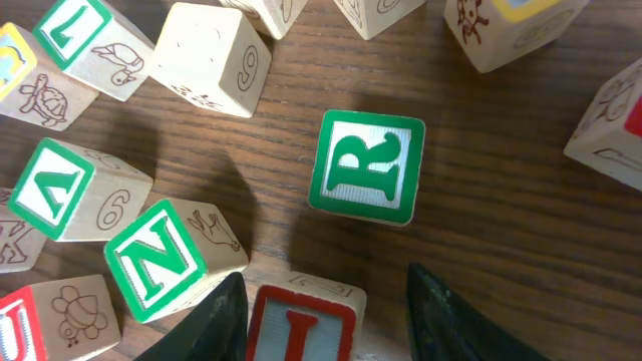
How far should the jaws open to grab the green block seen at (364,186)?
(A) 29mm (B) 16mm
A
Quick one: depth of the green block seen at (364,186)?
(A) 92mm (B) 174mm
A
